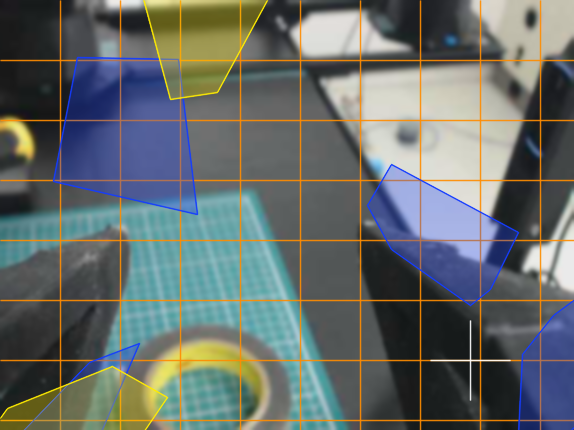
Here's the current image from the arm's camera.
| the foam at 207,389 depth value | 51.9 cm. |
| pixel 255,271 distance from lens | 61.6 cm. |
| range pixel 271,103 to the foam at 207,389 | 39.6 cm. |
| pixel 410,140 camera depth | 209.0 cm. |
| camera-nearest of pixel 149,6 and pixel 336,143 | Pixel 336,143. |
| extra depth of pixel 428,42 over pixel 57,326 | 80.6 cm. |
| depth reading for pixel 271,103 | 82.0 cm. |
